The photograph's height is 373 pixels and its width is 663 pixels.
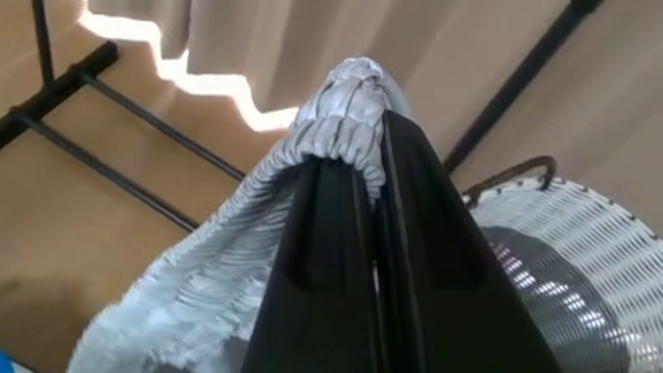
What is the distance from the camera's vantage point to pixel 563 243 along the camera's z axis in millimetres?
816

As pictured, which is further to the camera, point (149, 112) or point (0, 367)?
point (149, 112)

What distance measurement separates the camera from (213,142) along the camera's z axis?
1.077 m

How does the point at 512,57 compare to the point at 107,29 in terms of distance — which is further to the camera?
the point at 107,29

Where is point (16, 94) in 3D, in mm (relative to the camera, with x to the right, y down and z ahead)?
(-614, -180, 1012)

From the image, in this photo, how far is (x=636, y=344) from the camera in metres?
0.784

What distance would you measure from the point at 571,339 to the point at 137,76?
0.959 meters

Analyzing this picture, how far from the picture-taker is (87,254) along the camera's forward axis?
90.6 cm

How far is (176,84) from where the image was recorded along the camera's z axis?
3.685 feet

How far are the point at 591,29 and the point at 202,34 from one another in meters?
0.721

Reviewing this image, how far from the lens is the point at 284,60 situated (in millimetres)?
1038

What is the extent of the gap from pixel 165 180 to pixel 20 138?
0.912 ft

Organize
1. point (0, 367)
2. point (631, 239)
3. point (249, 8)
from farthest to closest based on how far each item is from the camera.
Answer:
point (249, 8) > point (631, 239) > point (0, 367)

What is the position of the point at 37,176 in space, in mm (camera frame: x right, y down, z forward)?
(-529, -18, 947)

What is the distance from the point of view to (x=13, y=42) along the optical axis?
1.061 meters

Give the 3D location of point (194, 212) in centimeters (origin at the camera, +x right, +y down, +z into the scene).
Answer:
(-25.6, 4.8, 99.3)

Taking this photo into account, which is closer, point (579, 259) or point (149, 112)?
point (579, 259)

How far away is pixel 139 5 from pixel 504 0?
0.750 metres

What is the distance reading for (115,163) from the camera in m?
1.001

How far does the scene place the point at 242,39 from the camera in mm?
1081

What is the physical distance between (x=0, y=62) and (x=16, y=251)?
0.410 m

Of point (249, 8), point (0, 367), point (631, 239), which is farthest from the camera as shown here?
point (249, 8)

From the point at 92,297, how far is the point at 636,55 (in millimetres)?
953
